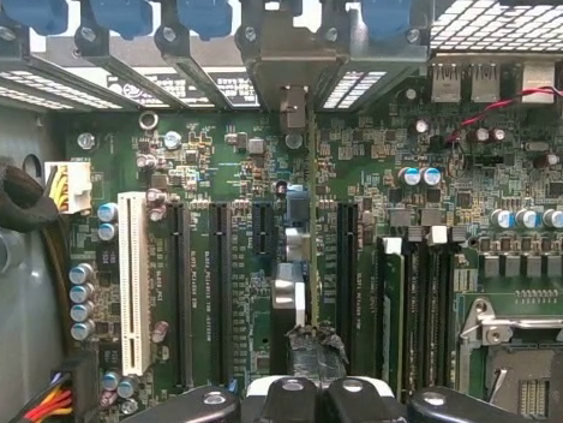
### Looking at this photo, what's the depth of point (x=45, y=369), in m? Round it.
0.22

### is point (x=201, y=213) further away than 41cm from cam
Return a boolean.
False

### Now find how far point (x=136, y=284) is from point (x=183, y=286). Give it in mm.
22

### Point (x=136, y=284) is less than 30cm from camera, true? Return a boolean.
True

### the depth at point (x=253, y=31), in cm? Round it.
12

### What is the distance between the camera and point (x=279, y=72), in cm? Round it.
13

